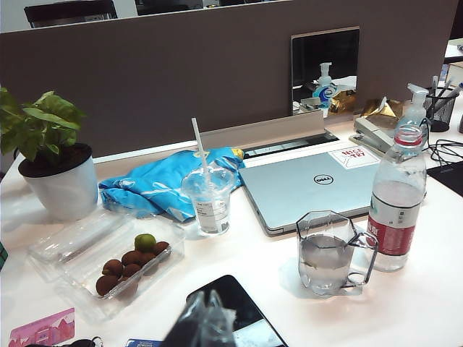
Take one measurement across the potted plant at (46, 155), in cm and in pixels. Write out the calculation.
Physical size ≈ 23.6 cm
Endpoints: (37, 100), (58, 218)
Size in the image = √((58 - 37)² + (218 - 100)²) = 120 px
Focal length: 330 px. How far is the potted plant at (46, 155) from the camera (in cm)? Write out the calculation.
Depth = focal length × physical size / size in the image = 330 × 23.6 / 120 = 64.9 cm
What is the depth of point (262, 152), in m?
0.877
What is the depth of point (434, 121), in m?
0.896
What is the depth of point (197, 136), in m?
0.591
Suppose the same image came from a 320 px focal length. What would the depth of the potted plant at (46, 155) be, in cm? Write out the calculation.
Depth = focal length × physical size / size in the image = 320 × 23.6 / 120 = 62.9 cm
